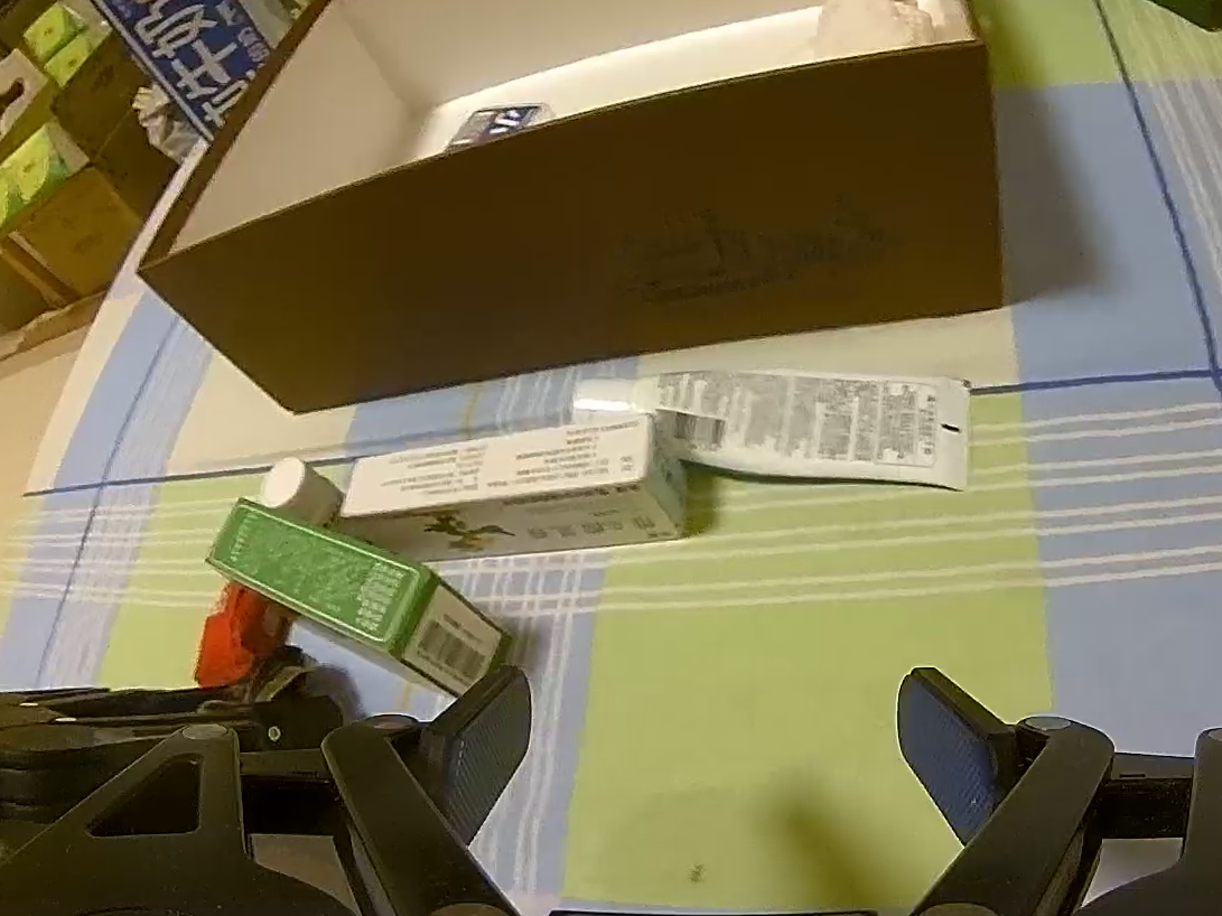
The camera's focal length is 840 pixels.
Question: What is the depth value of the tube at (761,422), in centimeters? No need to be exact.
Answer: 30 centimeters

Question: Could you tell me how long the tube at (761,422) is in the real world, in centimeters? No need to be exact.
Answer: 14 centimeters

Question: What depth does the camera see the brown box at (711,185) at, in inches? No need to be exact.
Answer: 10 inches

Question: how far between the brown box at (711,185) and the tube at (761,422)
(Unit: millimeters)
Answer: 86 millimeters

